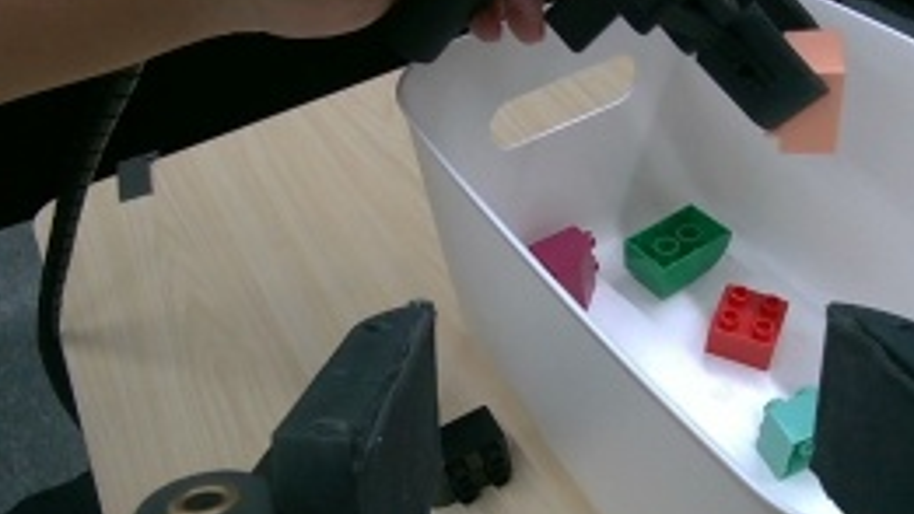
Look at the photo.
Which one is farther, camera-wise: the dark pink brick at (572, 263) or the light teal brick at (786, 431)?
the dark pink brick
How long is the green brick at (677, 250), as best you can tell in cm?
~5.4 centimeters
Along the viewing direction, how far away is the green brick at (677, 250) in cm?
~39.7 centimeters
